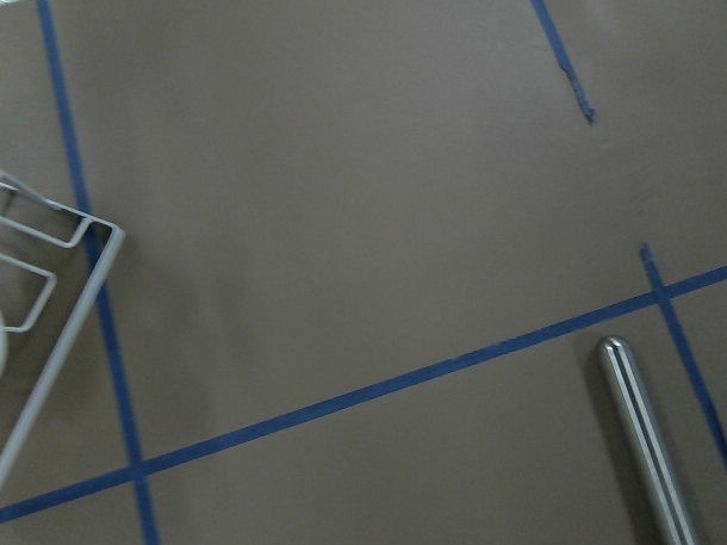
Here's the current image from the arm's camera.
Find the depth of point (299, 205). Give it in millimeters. 430
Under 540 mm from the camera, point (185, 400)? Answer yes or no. yes
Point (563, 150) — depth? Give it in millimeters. 444
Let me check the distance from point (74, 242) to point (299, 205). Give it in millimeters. 170
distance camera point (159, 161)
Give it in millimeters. 433
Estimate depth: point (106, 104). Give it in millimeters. 442
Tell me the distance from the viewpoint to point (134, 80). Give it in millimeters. 446
